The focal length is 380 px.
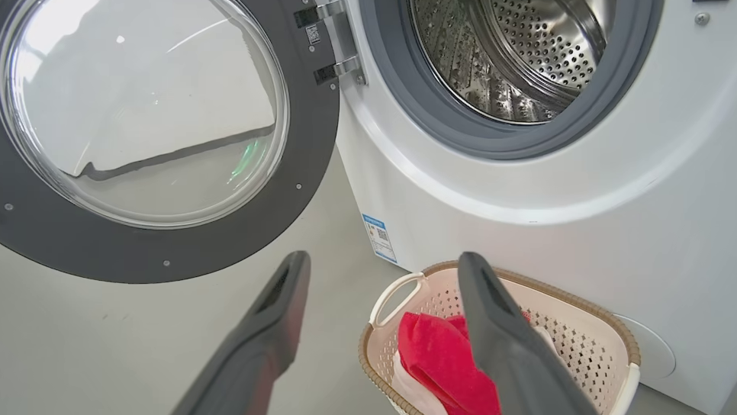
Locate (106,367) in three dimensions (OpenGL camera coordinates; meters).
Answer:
(-0.539, -0.329, -0.767)

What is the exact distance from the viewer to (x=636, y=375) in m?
0.352

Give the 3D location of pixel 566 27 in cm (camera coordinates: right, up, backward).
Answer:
(32.0, 29.1, -59.4)

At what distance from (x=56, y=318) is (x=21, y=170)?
825 millimetres

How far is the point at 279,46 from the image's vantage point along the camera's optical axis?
458 millimetres

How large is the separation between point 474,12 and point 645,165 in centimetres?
41.1

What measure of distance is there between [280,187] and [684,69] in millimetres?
446

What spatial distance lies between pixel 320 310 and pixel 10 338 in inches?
34.62

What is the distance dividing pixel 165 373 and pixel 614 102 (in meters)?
0.821

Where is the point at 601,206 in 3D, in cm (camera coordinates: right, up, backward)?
(22.7, 0.1, -36.3)

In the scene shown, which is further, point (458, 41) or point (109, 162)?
point (458, 41)

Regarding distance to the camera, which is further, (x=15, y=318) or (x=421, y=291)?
(x=15, y=318)

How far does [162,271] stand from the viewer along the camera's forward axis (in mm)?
490

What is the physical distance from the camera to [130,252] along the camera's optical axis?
45.7cm

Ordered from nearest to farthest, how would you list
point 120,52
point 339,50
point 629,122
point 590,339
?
point 629,122 → point 120,52 → point 590,339 → point 339,50

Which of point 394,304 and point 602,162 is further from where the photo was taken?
point 394,304

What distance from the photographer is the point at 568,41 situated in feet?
1.967

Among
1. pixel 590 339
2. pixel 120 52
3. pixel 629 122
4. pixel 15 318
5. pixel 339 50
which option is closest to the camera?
pixel 629 122

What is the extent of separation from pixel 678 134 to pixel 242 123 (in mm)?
438

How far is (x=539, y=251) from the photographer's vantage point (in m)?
0.451

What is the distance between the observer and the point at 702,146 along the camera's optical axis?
270 millimetres

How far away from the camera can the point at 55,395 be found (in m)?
0.741

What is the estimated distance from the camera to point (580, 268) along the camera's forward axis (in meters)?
0.418
